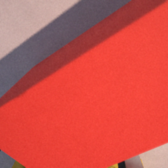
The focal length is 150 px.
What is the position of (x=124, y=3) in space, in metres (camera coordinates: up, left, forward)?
(0.039, -0.020, 0.069)

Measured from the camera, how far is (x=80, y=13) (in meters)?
0.074

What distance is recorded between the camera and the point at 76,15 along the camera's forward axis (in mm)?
74

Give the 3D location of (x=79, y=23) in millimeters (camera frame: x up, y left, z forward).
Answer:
(31, 2, 76)

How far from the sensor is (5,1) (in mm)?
75

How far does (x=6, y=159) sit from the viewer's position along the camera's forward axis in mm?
130

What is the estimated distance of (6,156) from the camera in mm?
129

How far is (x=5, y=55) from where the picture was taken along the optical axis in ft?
0.287

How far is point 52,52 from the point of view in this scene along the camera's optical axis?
0.084 m

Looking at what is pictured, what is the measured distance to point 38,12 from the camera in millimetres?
76

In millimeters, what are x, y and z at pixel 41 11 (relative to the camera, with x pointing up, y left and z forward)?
(36, 20, 75)

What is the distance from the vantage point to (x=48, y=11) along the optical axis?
75 mm
